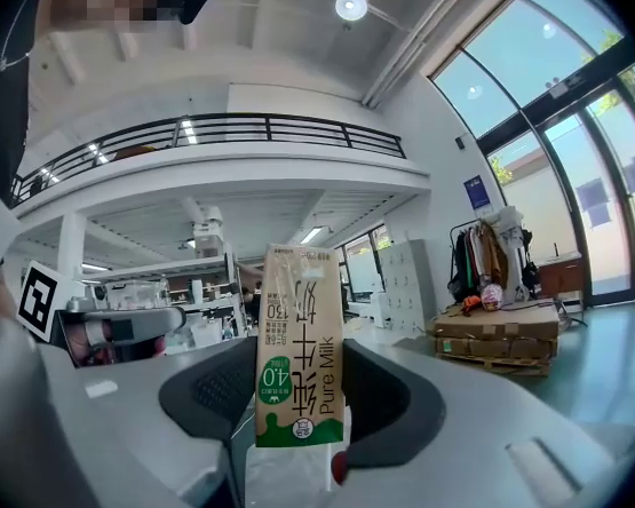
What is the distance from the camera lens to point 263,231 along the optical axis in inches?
152.34

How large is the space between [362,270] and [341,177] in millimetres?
3664

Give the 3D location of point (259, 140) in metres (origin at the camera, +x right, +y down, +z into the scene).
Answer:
(-0.750, -1.516, 1.976)

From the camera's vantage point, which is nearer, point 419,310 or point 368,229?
point 419,310

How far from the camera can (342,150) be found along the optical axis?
1.99 m

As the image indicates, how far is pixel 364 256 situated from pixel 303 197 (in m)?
2.94

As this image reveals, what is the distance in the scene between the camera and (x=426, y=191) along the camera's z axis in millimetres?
2704

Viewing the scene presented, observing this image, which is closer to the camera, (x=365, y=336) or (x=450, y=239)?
(x=450, y=239)

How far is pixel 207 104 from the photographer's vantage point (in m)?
2.20

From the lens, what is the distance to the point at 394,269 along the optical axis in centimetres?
320.9

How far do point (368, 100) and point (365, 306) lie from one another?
16.502 ft

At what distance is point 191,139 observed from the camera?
166.9cm

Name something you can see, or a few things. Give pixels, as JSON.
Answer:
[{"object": "carton", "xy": [301, 347]}]

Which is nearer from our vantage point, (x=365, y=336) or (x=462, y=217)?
(x=462, y=217)

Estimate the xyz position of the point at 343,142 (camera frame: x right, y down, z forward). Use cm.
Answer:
(43.8, -176.3, 247.1)

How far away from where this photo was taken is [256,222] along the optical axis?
3305 millimetres

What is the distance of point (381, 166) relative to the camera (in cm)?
229.0

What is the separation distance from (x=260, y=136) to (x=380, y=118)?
2776 millimetres
